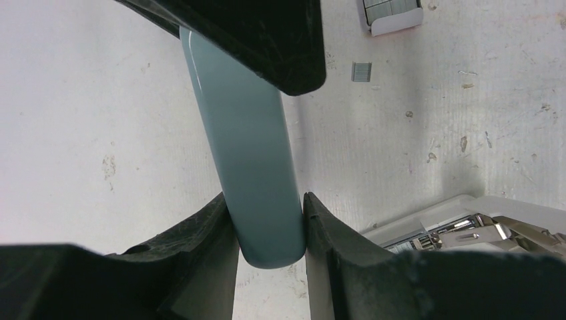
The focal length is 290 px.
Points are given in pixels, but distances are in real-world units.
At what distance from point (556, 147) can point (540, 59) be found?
6.3cm

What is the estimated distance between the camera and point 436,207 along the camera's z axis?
0.725 ft

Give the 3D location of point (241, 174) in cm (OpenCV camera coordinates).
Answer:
(-1.4, 0.4, 10.4)

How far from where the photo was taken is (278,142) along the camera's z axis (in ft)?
0.330

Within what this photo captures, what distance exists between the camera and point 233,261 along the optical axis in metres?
0.115

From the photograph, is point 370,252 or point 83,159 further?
point 83,159

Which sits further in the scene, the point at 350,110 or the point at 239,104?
the point at 350,110

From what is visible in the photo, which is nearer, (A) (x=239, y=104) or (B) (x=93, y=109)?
(A) (x=239, y=104)

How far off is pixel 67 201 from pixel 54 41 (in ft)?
0.577

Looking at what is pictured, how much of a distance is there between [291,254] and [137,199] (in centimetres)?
24.4

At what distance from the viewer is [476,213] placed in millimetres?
187

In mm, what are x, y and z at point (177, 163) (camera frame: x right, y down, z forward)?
(-103, 0, 285)

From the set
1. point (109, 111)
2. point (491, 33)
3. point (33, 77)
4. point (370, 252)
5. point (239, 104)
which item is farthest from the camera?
point (33, 77)

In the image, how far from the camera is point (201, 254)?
0.076m

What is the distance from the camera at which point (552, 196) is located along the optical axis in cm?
20.5

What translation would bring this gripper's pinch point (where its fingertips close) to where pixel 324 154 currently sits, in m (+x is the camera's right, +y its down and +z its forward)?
(0.041, -0.025, 0.095)

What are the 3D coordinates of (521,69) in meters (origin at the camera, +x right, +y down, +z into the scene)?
(0.167, -0.066, 0.198)

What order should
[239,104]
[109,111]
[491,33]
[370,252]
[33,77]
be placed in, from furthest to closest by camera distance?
1. [33,77]
2. [109,111]
3. [491,33]
4. [239,104]
5. [370,252]

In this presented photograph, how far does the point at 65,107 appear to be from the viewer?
1.024ft

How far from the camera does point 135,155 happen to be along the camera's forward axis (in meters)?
0.297

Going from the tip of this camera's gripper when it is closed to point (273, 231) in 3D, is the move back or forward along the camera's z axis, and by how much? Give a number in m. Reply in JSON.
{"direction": "back", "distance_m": 0.036}

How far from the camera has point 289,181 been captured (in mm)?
106

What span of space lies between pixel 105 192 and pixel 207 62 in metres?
0.290

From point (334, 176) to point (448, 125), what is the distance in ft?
0.312

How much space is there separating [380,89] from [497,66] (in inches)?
3.13

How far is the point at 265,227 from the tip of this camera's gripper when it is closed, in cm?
3.7

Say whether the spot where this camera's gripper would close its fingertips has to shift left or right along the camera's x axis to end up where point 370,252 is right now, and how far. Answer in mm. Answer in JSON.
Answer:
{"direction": "right", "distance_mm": 27}
